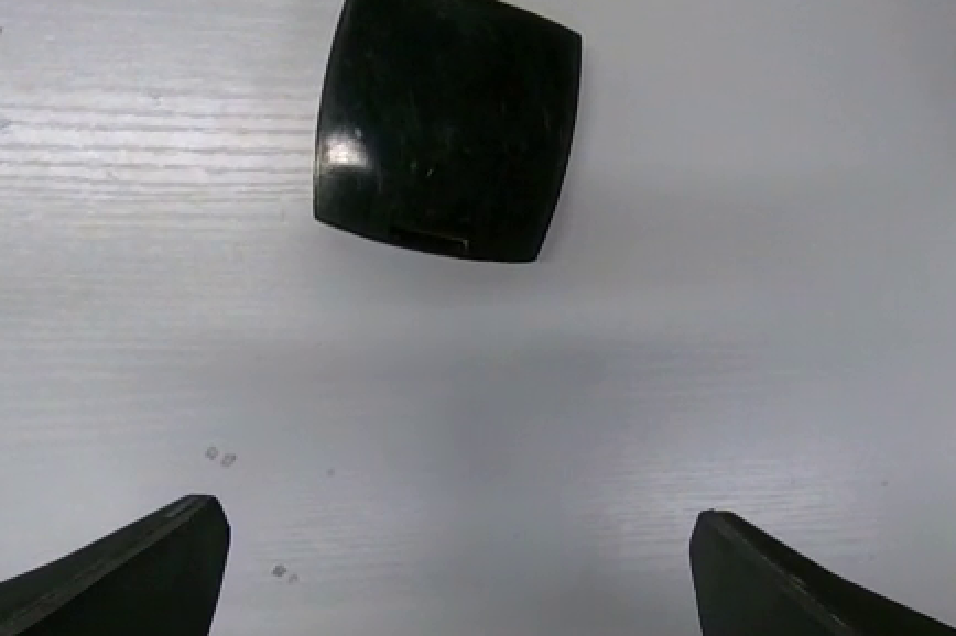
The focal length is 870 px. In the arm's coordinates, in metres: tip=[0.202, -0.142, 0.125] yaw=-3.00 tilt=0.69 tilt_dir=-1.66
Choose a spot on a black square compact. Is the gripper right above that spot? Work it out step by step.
Black square compact: pixel (448, 119)
Spot straight below the gripper: (399, 399)
Offset right in the picture: about 0.011 m
Offset up in the picture: about 0.077 m
Picture right, in the arm's axes = (cos(yaw), sin(yaw)) = (cos(-3.00), sin(-3.00)) = (-0.990, -0.141)
Picture up, in the arm's axes = (-sin(yaw), cos(yaw)) = (0.141, -0.990)
Move = offset right * picture right + offset up * picture up = 0.011 * (-0.990, -0.141) + 0.077 * (0.141, -0.990) = (0.000, -0.078) m
Target = tip + move = (0.202, -0.142) + (0.000, -0.078) = (0.202, -0.220) m
Distance to move = sqrt(0.000^2 + (-0.078)^2) = 0.078 m
Lined up (within 0.02 m)? 0.078 >= 0.02, so no
